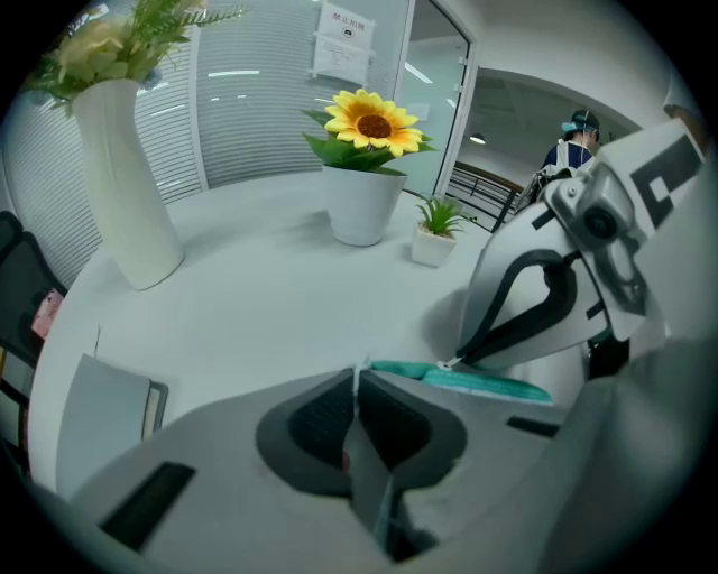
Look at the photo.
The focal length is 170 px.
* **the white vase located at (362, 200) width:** 3 inches
